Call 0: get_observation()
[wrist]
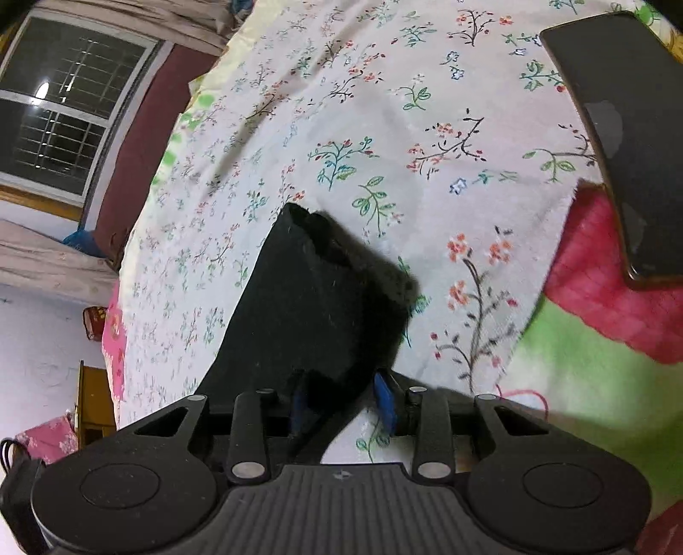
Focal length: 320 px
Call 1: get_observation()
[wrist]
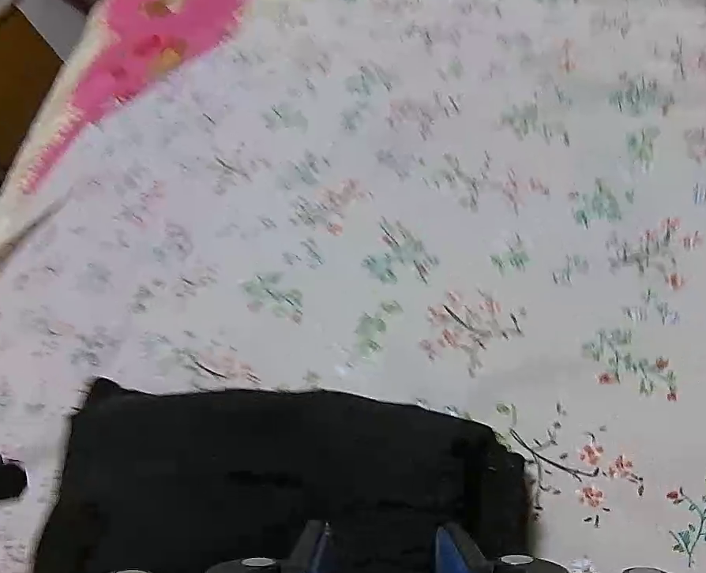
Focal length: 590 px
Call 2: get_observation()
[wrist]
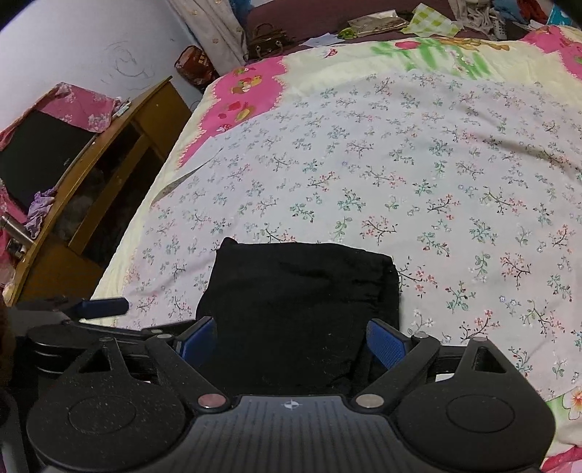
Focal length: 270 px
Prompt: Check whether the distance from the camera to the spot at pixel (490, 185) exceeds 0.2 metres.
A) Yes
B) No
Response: A) Yes

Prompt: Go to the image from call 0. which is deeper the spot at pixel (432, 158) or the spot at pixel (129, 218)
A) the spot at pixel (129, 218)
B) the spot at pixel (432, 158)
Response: A) the spot at pixel (129, 218)

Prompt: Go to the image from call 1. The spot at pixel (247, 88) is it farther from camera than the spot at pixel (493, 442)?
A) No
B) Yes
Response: B) Yes

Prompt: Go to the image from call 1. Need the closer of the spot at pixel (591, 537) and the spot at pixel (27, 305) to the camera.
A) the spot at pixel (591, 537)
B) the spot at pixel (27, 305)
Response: A) the spot at pixel (591, 537)

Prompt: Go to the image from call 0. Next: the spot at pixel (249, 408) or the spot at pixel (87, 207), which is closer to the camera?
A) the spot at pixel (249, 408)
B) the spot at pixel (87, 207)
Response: A) the spot at pixel (249, 408)

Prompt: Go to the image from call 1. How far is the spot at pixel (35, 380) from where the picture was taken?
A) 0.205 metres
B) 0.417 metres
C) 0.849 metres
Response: B) 0.417 metres

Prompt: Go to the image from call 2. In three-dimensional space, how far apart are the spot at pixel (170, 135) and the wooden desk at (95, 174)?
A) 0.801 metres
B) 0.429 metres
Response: B) 0.429 metres

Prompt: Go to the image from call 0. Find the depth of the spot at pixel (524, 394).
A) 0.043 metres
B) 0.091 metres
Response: B) 0.091 metres

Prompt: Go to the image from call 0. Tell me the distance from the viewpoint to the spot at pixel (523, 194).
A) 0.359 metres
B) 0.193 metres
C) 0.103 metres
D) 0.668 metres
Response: C) 0.103 metres

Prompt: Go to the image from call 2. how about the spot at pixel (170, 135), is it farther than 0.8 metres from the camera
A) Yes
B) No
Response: A) Yes

